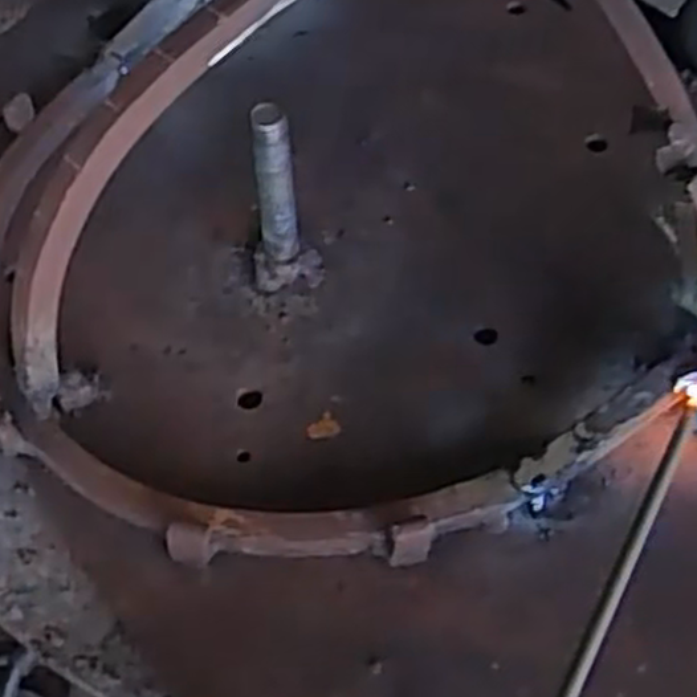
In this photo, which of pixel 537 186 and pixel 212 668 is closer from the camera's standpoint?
pixel 212 668

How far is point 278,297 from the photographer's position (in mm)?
346

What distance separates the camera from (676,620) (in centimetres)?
28.7

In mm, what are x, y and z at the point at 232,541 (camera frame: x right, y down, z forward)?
(-33, 55, 291)

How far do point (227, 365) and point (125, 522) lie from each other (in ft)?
0.202

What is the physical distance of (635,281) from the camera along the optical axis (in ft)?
1.155

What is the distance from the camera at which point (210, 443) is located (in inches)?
12.43

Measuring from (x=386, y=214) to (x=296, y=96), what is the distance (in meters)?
0.072

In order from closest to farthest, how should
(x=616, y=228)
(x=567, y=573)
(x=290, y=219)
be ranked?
(x=567, y=573) < (x=290, y=219) < (x=616, y=228)

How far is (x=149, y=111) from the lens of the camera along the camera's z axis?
0.260 metres

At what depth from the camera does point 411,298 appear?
0.349 metres

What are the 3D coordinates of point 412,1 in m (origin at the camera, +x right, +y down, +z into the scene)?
(0.028, -0.149, 0.435)

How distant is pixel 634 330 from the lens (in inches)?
13.41

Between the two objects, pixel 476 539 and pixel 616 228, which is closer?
pixel 476 539

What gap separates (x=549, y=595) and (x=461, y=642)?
28mm

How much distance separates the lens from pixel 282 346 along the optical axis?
0.336m

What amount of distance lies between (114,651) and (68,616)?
0.018m

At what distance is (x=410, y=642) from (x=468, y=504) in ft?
0.135

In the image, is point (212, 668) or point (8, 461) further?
point (8, 461)

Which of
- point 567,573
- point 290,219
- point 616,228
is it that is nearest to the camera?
point 567,573

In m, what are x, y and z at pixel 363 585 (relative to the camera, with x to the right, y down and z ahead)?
(0.004, 0.067, 0.293)

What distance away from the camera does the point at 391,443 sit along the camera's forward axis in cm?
31.6

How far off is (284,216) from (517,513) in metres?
0.117
